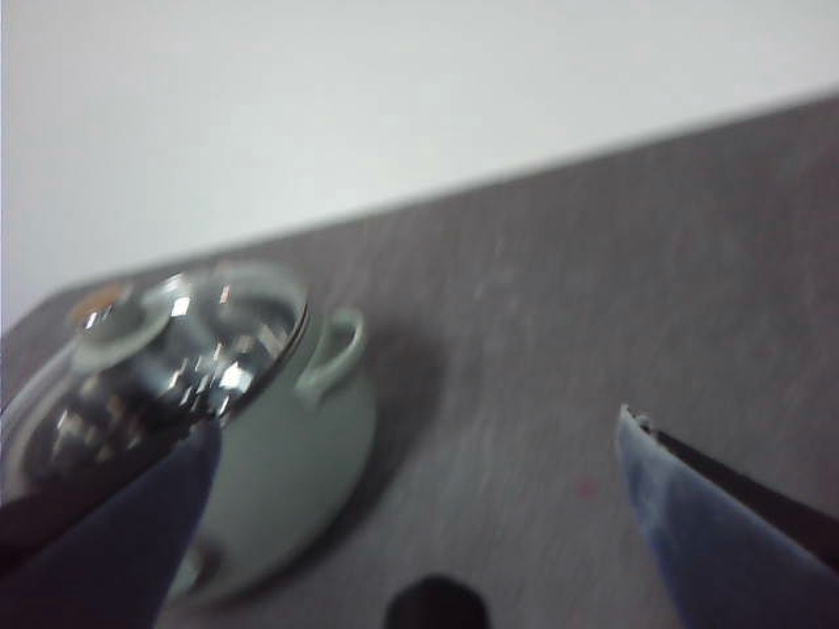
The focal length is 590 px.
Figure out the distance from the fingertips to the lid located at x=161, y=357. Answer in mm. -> 331 mm, roughly.
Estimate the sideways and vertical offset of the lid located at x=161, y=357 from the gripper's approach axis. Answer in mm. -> Go 184 mm left and 104 mm down.
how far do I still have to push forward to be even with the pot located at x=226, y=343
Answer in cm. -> 30.5 cm more.
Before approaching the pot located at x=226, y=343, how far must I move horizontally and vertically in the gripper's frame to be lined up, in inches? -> Move the gripper 6.2 in left and 4.6 in down.
